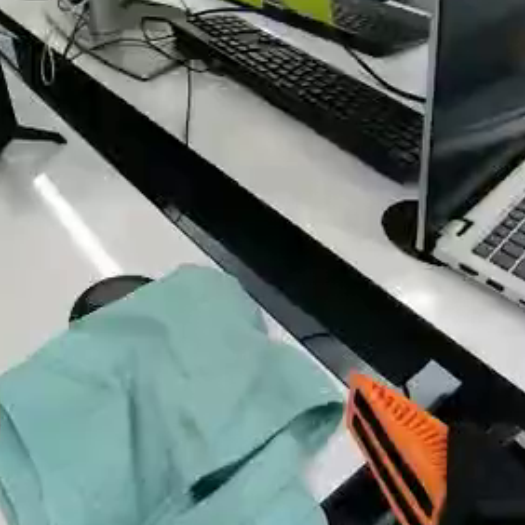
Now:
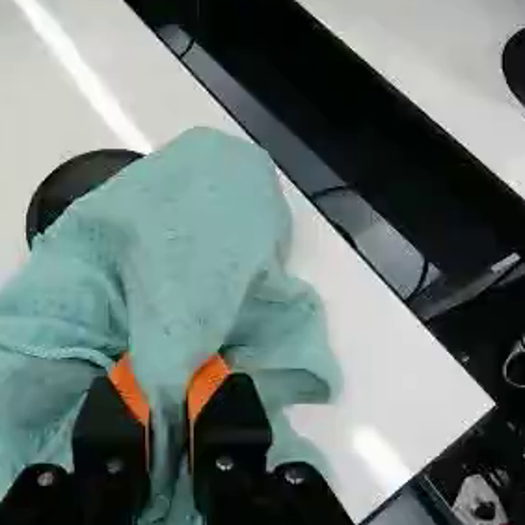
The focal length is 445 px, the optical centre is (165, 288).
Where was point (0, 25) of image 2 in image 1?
[57, 203]
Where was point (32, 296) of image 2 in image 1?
[78, 360]
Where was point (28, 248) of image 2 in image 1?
[70, 329]
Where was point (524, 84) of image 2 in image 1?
[398, 235]
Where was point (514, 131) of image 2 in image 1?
[394, 263]
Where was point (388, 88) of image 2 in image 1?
[309, 239]
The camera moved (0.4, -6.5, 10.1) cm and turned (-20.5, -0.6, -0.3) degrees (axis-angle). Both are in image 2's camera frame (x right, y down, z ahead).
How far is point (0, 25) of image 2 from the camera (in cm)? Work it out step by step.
Same point in image 1: (57, 203)
Lens distortion: small
Without the rotation = (57, 203) rotated by (20.5, 0.6, 0.3) degrees = (47, 17)
Shift in x = 47 - 0 = 47 px
Pixels from centre = 47 - 165 = -118 px
Depth = (focal length * move right - pixels from centre * move ahead) / shift = (445 * 0.4 - (-118) * 10.1) / 47 = (178 - (-1191.8)) / 47 = 1369.8 / 47 = 29.1 cm
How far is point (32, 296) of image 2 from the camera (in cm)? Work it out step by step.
Same point in image 1: (78, 360)
Lens distortion: small
Without the rotation = (78, 360) rotated by (20.5, 0.6, 0.3) degrees = (82, 199)
Shift in y = 199 - 296 = -97 px
Pixels from centre = 199 - 288 = -89 px
Depth = (focal length * move down - pixels from centre * move ahead) / shift = (445 * (-6.5) - (-89) * 10.1) / (-97) = (-2892.5 - (-898.9)) / (-97) = -1993.6 / (-97) = 20.6 cm
